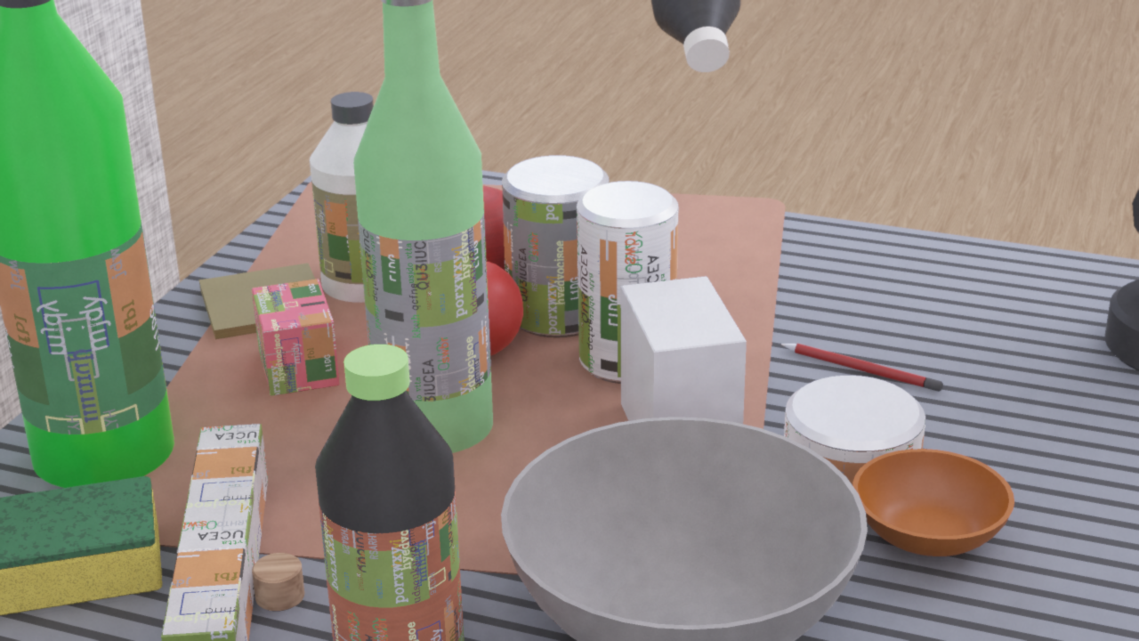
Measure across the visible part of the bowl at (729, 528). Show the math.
True size ≈ 18.9 cm
Endpoints: (502, 528), (866, 528)
Apparent size = 866 - 502 = 364 px
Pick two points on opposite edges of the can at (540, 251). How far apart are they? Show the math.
True size ≈ 12.4 cm
Endpoints: (525, 330), (560, 156)
Apparent size = √((560 - 525)² + (330 - 156)²) = 177 px
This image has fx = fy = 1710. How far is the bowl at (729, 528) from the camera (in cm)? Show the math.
Distance = focal length · true size / apparent size = 1710 · 18.9 / 364 = 88.8 cm
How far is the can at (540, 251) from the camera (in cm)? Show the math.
Distance = focal length · true size / apparent size = 1710 · 12.4 / 177 = 119.8 cm
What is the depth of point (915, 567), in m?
0.963
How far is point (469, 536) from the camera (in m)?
0.995
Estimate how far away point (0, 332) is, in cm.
140.5
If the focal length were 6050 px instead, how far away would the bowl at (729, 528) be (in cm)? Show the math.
Distance = focal length · true size / apparent size = 6050 · 18.9 / 364 = 314.1 cm
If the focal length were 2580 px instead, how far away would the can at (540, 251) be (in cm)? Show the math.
Distance = focal length · true size / apparent size = 2580 · 12.4 / 177 = 180.7 cm
